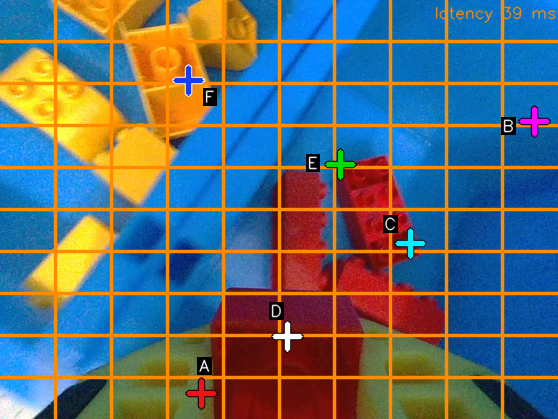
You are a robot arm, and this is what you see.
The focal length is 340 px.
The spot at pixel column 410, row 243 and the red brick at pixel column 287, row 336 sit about 0.152 meters from each other.
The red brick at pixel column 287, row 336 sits 0.065 meters from the camera.
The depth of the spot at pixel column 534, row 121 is 0.171 meters.
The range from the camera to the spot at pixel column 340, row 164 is 0.217 meters.
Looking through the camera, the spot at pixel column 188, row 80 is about 0.173 meters away.
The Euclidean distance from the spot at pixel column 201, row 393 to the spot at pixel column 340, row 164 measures 0.178 meters.
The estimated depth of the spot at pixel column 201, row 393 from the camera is 0.058 meters.
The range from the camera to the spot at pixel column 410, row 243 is 0.198 meters.
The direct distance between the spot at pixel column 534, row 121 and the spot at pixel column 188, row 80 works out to 0.177 meters.
